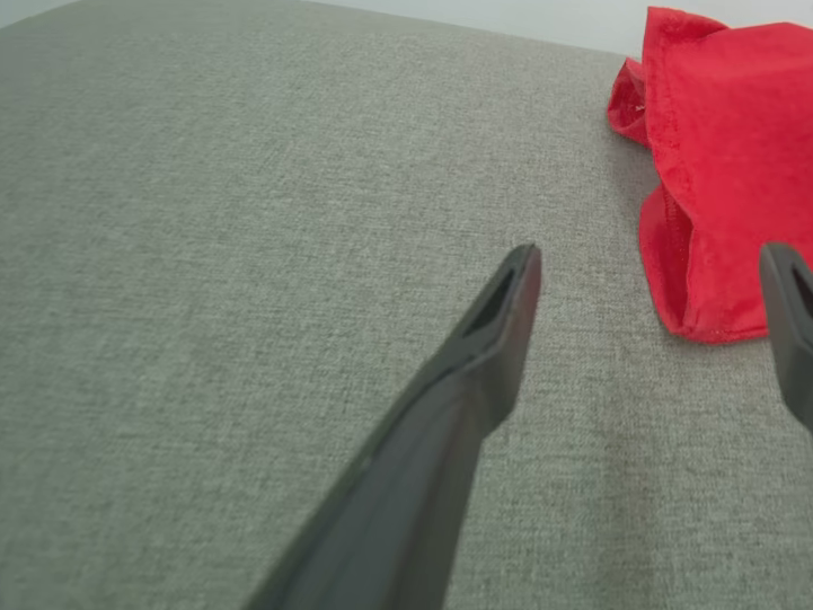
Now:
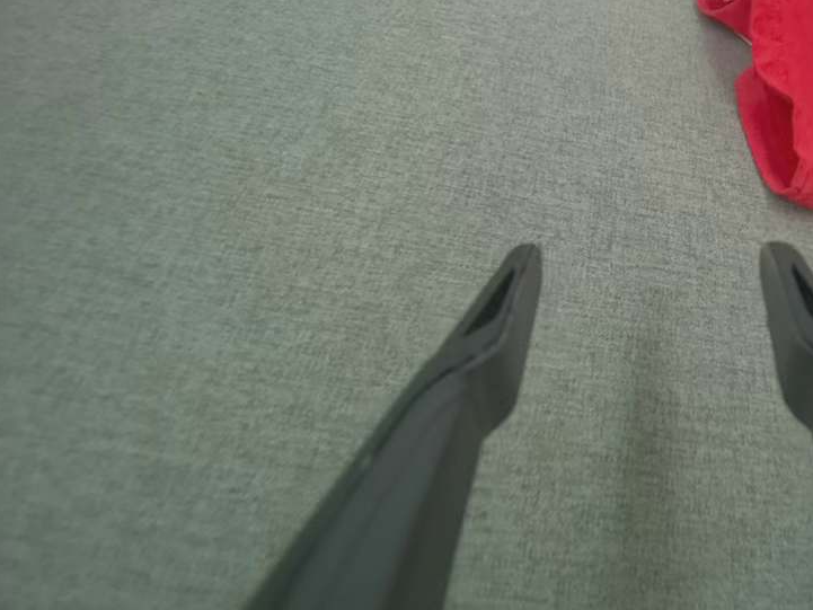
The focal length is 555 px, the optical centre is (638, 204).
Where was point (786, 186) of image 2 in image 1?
[680, 325]
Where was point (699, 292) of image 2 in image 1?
[593, 472]
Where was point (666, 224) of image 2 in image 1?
[557, 389]
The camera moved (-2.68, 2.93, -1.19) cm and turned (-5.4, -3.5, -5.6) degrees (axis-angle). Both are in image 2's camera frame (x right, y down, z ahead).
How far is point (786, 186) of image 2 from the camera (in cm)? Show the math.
Match in image 1: (680, 325)
Lens distortion: small
With the camera's turn undone = (680, 325) rotated by (5.4, 3.5, 5.6) degrees = (704, 277)
Shift in y = 277 − 186 = 91 px
Pixels from centre = 277 − 204 = 73 px
Depth = (focal length × move down − pixels from centre × move ahead) ÷ shift = (555 × 2.93 − 73 × (-1.19)) ÷ 91 = (1626.15 − (-86.87)) ÷ 91 = 1713.02 ÷ 91 = 18.8 cm
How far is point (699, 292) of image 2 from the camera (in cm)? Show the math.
Match in image 1: (593, 472)
Lens distortion: small
With the camera's turn undone = (593, 472) rotated by (5.4, 3.5, 5.6) degrees = (606, 405)
Shift in y = 405 − 292 = 113 px
Pixels from centre = 405 − 204 = 201 px
Depth = (focal length × move down − pixels from centre × move ahead) ÷ shift = (555 × 2.93 − 201 × (-1.19)) ÷ 113 = (1626.15 − (-239.19)) ÷ 113 = 1865.34 ÷ 113 = 16.5 cm
